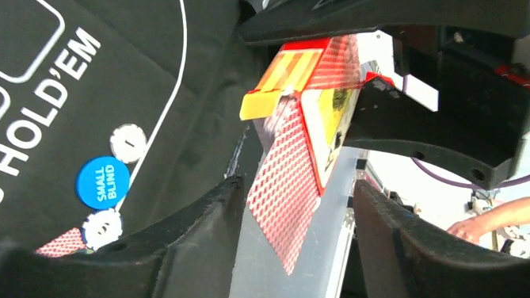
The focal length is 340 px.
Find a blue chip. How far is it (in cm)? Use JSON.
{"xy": [104, 177], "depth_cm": 32.5}
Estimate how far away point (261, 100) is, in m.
0.122
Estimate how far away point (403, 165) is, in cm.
117.4
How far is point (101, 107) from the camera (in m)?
0.324
